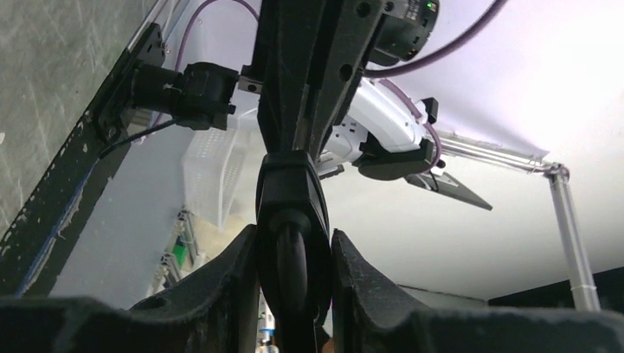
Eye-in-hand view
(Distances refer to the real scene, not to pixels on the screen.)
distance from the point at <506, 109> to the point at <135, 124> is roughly 30.1 inches
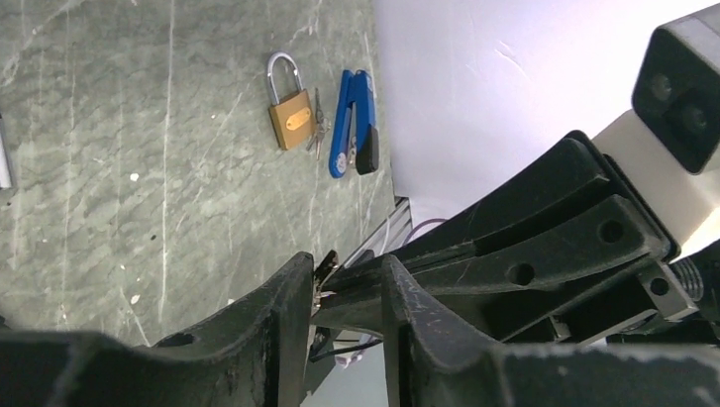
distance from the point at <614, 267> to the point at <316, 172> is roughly 17.3 inches
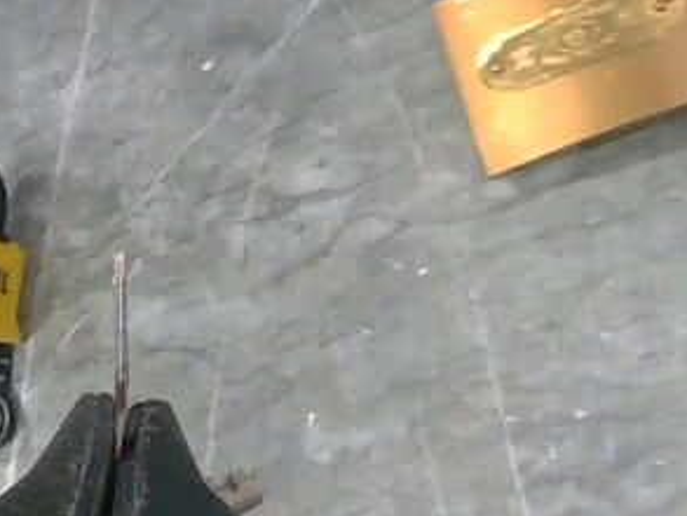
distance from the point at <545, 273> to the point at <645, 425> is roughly 1.8 inches
